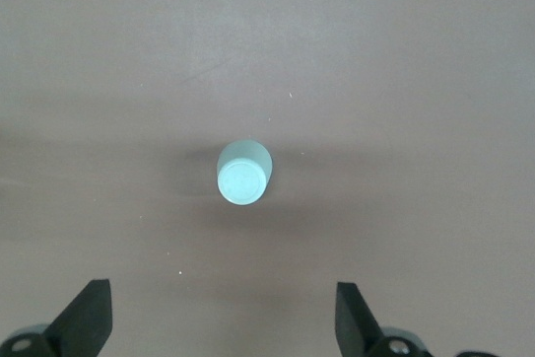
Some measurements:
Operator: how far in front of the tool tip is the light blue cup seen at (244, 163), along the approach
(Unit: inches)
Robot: 10.9
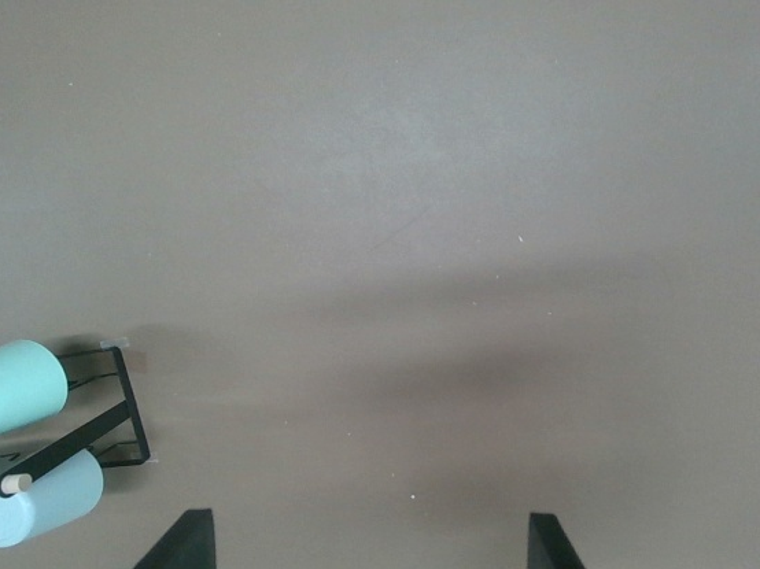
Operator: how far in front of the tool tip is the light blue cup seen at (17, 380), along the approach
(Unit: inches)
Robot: 10.9
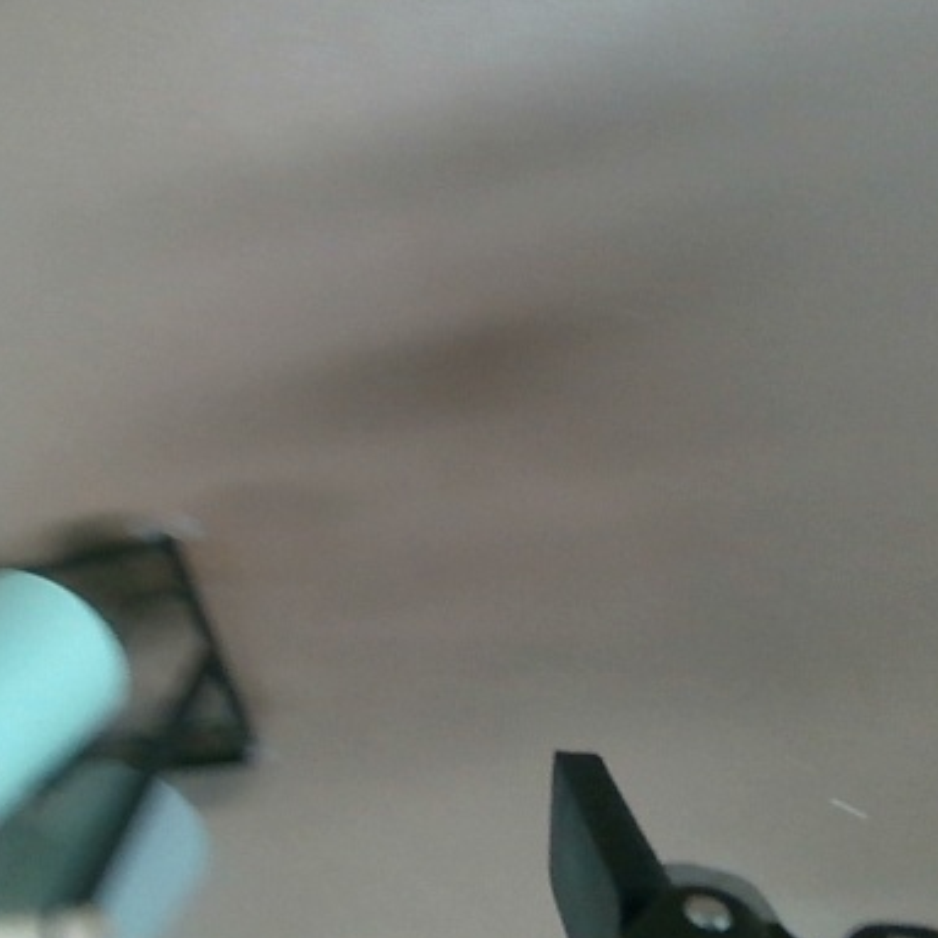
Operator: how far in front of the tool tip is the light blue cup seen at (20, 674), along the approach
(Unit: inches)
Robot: 7.1
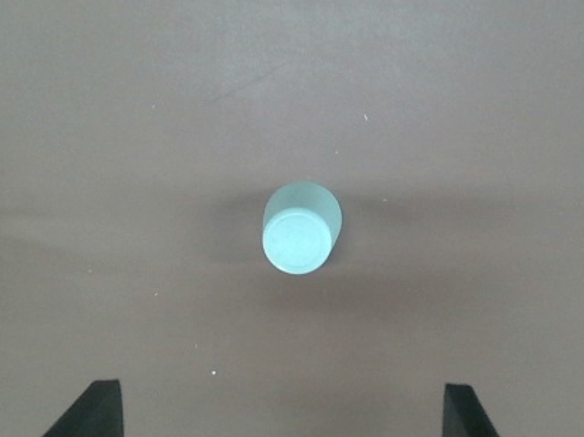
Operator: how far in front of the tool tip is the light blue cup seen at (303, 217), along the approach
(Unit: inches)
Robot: 10.9
